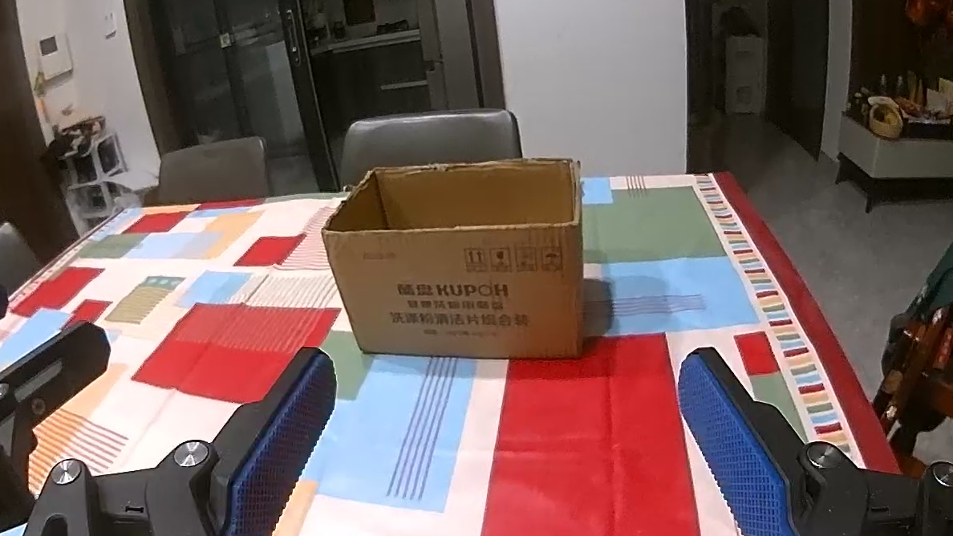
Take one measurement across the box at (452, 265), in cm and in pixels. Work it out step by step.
True span ~ 20.6 cm
Edge pixels: (451, 165), (454, 355)
Apparent span = sqrt((454 - 451)**2 + (355 - 165)**2) = 190 px
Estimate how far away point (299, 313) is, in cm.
57.8
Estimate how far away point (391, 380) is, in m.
0.463
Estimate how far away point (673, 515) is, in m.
0.298
